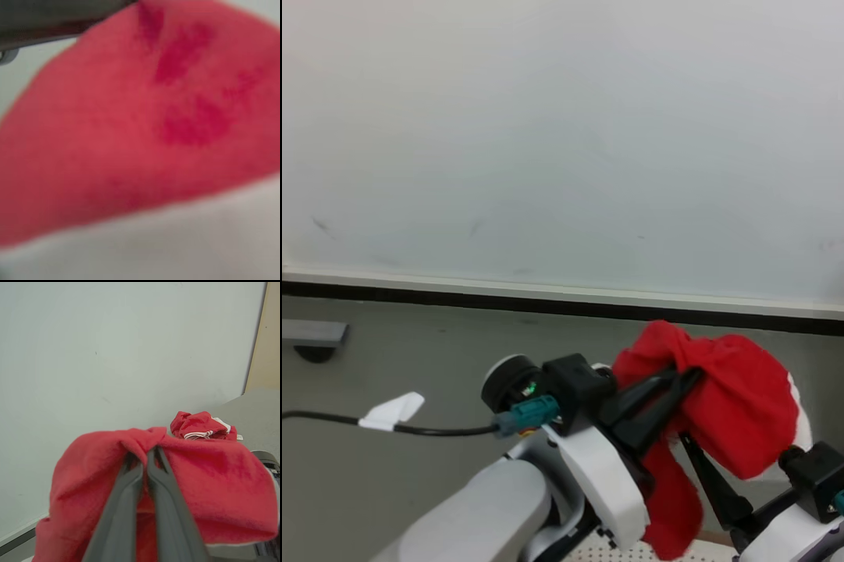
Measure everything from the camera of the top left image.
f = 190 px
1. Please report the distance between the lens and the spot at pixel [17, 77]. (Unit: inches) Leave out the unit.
24.2
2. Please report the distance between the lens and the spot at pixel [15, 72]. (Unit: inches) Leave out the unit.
24.2
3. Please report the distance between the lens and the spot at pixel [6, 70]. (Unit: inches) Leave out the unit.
23.8
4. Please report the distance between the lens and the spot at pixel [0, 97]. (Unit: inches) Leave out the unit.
23.9
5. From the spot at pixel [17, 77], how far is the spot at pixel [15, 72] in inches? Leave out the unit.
0.6
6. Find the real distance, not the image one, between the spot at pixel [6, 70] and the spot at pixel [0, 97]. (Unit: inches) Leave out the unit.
3.2
